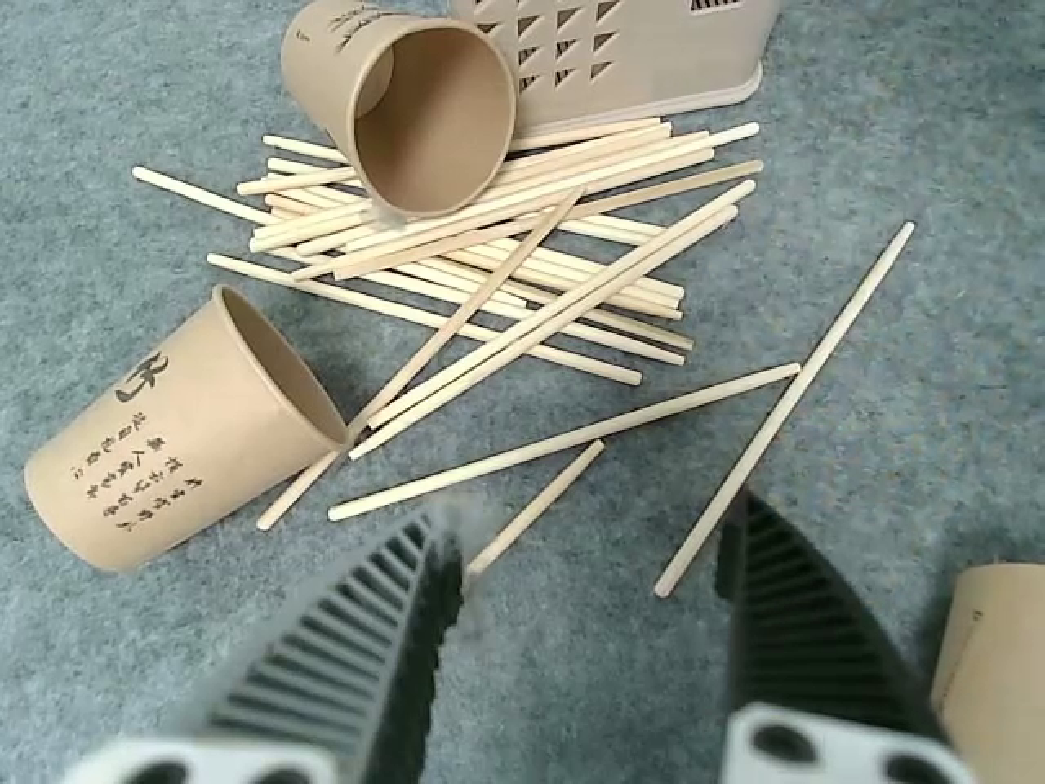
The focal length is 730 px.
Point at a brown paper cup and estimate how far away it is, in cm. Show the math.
Location: (222, 412)
Endpoints: (76, 552), (295, 351)
Apparent size = sqrt((295 - 76)^2 + (552 - 351)^2) = 297 px
True size ≈ 10.2 cm
Distance = focal length * true size / apparent size = 730 * 10.2 / 297 = 25.1 cm
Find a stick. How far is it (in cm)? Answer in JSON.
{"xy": [676, 570], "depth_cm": 27.6}
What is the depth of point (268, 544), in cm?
28.5
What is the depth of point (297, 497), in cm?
29.1
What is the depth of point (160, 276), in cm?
32.9
